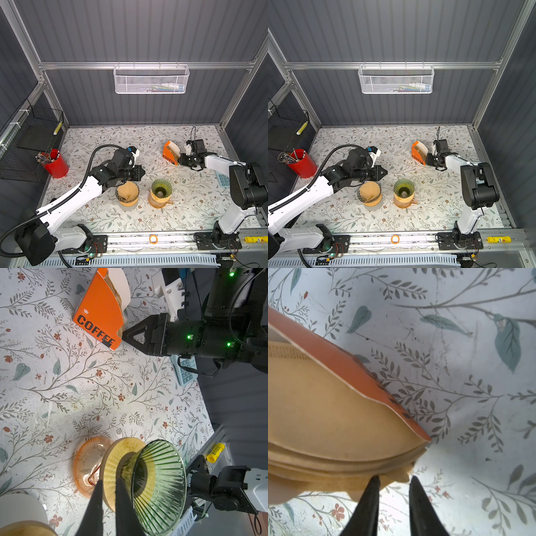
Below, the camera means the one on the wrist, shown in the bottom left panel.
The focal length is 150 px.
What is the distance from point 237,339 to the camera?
0.245 meters

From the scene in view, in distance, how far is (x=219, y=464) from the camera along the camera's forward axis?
0.619 meters

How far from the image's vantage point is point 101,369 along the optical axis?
33.2 cm

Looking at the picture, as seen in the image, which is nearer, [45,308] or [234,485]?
[45,308]

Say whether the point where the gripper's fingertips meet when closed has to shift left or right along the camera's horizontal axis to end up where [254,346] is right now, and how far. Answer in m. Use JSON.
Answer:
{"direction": "right", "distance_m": 0.176}

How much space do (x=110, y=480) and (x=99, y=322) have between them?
10.49 inches

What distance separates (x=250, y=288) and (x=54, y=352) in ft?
1.012

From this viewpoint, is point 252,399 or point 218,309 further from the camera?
point 252,399

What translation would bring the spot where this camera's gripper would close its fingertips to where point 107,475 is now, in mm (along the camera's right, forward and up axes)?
(-19, 101, -39)

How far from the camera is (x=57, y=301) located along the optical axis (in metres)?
0.284

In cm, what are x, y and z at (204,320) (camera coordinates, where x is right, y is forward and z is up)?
(11.8, 28.5, 13.2)

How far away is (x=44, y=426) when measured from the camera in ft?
0.771

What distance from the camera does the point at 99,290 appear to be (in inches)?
9.43

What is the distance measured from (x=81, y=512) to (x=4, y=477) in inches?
5.50

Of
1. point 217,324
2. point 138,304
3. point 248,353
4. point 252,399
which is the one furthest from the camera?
point 252,399

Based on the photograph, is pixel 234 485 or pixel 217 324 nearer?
pixel 217 324

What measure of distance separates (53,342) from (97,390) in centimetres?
12.2

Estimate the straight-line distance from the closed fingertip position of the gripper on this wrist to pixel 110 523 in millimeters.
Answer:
265

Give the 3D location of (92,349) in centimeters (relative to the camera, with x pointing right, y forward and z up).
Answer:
(-9.4, 32.3, 10.9)

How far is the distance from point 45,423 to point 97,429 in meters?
0.101

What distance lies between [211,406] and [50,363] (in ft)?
2.108

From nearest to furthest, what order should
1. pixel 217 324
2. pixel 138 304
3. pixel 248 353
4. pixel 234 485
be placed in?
pixel 248 353 → pixel 217 324 → pixel 234 485 → pixel 138 304

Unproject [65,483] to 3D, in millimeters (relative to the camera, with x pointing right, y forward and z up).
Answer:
(-119, 245, -133)

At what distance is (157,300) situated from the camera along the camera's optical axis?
52.8 centimetres

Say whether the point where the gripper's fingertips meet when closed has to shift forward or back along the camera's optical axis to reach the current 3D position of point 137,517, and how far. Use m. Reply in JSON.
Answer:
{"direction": "back", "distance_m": 0.027}

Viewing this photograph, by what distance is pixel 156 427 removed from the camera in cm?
42.3

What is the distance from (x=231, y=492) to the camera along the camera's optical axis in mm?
378
